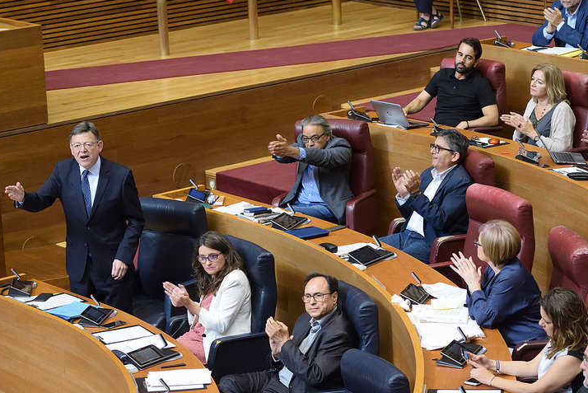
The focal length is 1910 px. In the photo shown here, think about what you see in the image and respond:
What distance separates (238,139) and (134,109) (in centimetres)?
120

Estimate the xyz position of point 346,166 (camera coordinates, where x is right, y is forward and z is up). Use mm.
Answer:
(290, 10580, 169)

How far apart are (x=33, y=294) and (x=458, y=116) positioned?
4.00 metres

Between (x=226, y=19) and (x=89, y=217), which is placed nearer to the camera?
(x=89, y=217)

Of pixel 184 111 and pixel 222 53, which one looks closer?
pixel 184 111

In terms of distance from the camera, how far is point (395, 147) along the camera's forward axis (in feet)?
36.3

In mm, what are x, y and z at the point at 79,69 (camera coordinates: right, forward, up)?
(-1690, 15037, 999)

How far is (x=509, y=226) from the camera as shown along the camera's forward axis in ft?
23.9

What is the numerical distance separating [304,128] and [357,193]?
2.25 feet

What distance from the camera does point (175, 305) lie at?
26.1 feet

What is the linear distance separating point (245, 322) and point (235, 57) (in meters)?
7.35

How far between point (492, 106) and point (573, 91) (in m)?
0.77

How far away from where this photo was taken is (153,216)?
31.6 feet

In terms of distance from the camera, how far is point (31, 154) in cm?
1151

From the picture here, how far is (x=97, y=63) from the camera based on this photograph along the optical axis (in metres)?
15.5

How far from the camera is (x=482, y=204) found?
8631 mm

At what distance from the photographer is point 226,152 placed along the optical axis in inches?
522

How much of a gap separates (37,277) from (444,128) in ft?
8.05

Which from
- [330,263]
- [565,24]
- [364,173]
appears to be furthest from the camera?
[565,24]

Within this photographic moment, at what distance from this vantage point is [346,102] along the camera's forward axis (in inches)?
561

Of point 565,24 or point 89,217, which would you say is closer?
point 89,217

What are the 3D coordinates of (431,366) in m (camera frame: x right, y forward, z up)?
(0.47, 6.51, -0.58)

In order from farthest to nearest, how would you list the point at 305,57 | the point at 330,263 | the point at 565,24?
the point at 305,57, the point at 565,24, the point at 330,263
